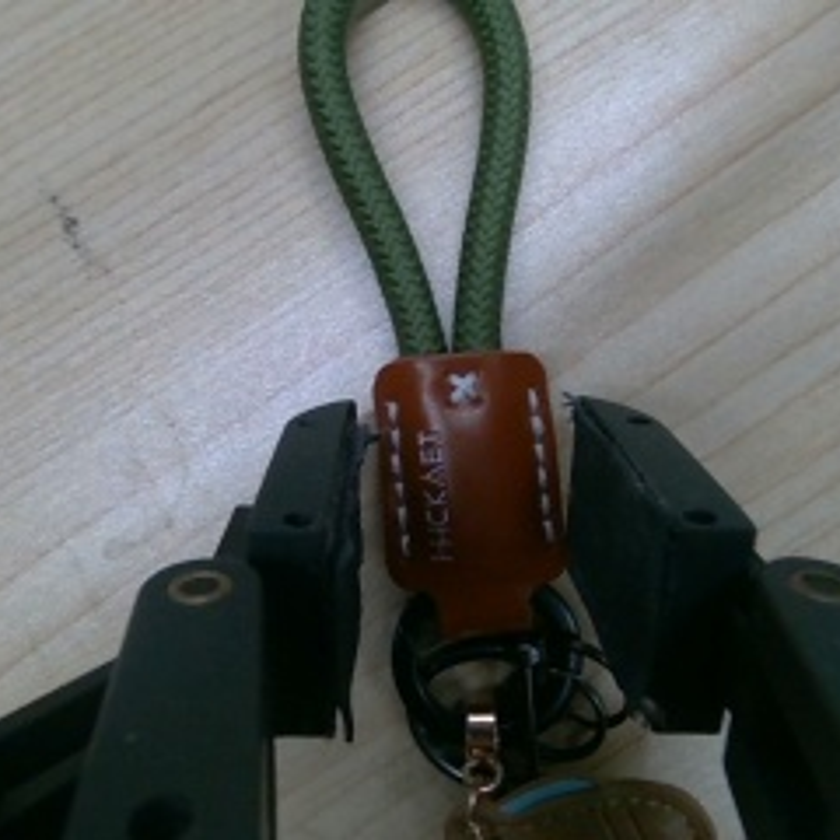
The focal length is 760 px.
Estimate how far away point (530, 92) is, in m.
0.115
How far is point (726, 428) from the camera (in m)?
0.113
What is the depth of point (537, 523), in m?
0.090
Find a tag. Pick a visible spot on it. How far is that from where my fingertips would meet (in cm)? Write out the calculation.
Where the fingertips would meet: at (453, 470), depth ~ 11.4 cm
Tag: at (467, 449), depth ~ 8.9 cm
Forward = object depth - fingertip depth = 8.9 - 11.4 = -2.5 cm
Right of the fingertips ~ -0.1 cm
Down from the fingertips ~ -0.4 cm
Total distance = sqrt(forward**2 + right**2 + down**2) = sqrt((-2.5)**2 + (-0.1)**2 + (-0.4)**2) = 2.5 cm
